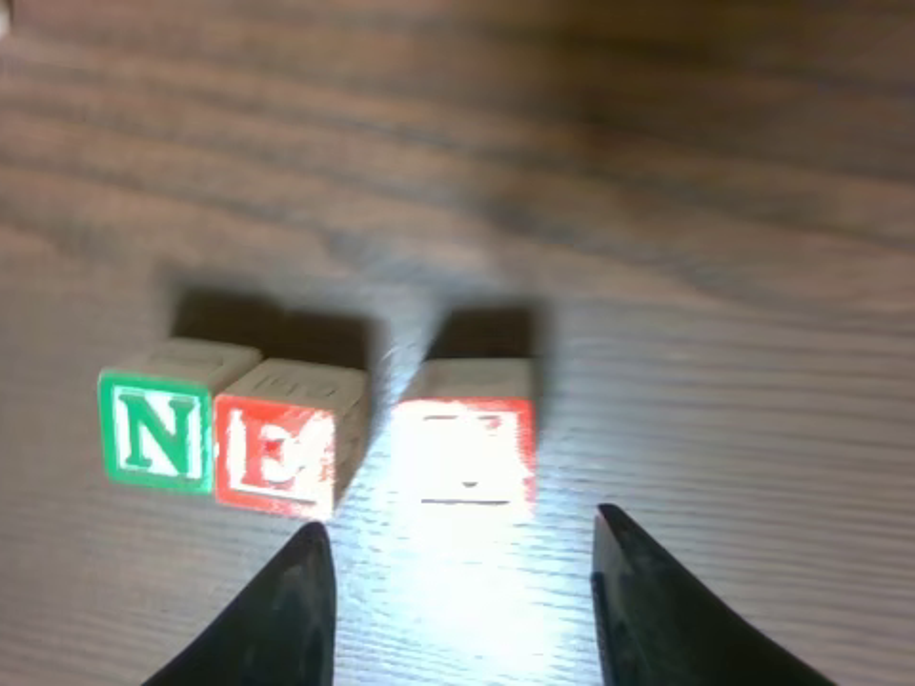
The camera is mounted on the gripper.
Measured across, the K-sided block at (462, 416) comes to 3.1 cm.
The distance from the camera to the K-sided block at (462, 416) comes out to 13.9 cm.
